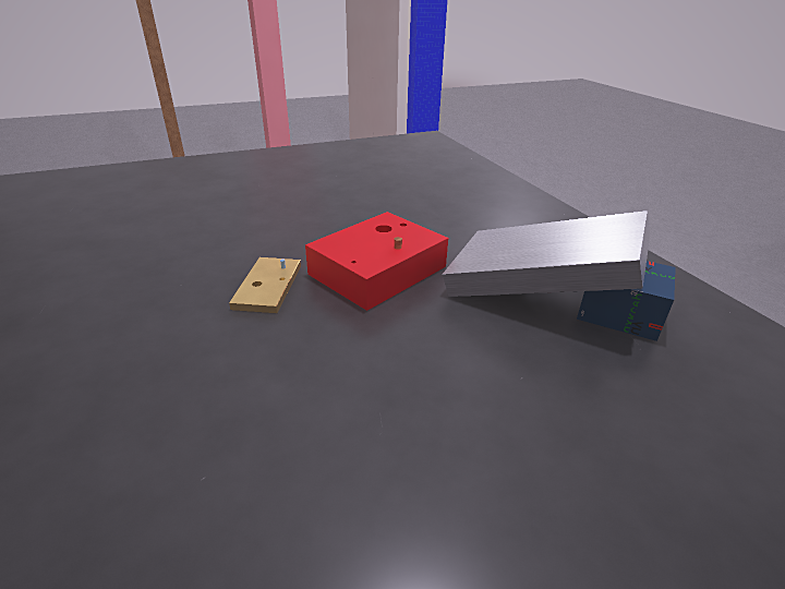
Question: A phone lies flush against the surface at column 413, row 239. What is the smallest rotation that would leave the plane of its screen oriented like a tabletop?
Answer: Approx. 0°

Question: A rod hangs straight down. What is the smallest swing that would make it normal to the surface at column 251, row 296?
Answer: Approx. 0°

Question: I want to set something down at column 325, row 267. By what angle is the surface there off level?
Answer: Approx. 90°

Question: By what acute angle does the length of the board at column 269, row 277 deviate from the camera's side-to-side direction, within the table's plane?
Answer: Approx. 84°

